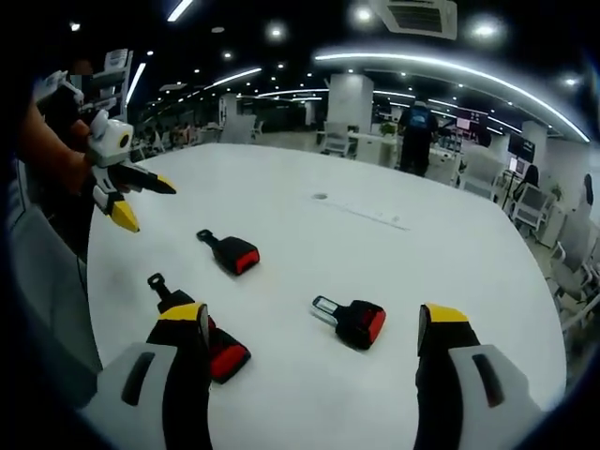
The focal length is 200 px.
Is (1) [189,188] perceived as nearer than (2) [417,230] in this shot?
No

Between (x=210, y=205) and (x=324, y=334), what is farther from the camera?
(x=210, y=205)

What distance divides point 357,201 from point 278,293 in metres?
0.435

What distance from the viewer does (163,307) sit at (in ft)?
0.644

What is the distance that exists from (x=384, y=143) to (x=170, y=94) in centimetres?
615.8

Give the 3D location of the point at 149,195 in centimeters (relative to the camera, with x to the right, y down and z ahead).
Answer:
(-62.5, -11.4, 61.0)

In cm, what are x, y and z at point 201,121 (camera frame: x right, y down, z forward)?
(-293.8, -288.2, 448.5)

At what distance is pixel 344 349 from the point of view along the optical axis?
0.199m

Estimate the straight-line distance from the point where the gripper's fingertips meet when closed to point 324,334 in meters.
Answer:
0.121

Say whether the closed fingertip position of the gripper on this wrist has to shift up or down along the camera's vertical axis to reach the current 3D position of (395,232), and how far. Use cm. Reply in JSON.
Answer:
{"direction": "up", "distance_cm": 4.0}

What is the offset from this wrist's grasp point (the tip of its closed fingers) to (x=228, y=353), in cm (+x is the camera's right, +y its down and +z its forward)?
(-8.2, 6.9, 3.2)

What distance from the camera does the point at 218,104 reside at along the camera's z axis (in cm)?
467.6

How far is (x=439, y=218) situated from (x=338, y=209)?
348 mm

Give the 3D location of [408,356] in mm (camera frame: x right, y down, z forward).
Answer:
(126, 164, 180)

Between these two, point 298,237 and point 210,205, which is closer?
point 298,237

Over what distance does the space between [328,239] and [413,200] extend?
46.8 centimetres

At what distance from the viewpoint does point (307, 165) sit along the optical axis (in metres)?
0.995

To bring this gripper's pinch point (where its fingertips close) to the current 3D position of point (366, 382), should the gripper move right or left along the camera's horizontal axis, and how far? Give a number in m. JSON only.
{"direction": "right", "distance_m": 0.061}

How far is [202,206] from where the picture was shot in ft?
1.681

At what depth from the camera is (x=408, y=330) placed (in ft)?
0.709

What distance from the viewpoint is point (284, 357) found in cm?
18.7

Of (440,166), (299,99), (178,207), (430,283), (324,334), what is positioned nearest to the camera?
(324,334)

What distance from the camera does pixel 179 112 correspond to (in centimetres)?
439.1

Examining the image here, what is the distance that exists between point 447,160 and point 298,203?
2806 mm

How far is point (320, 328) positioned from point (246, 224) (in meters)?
0.300

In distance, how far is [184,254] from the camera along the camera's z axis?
32.9 centimetres

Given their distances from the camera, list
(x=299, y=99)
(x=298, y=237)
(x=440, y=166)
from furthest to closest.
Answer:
(x=299, y=99)
(x=440, y=166)
(x=298, y=237)
